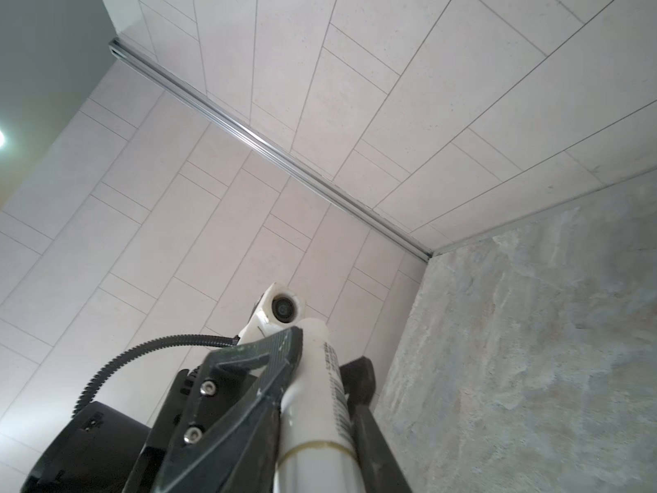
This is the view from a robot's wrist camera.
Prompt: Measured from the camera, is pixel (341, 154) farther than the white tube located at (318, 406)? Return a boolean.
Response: true

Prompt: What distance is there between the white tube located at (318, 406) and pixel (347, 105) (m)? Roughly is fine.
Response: 0.55 metres

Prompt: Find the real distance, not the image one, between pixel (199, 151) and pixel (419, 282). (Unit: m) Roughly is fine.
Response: 0.69 metres

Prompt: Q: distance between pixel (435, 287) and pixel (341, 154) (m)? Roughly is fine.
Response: 0.37 metres

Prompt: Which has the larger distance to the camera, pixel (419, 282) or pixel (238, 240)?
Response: pixel (419, 282)

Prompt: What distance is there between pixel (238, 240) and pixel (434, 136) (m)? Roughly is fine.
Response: 0.48 metres

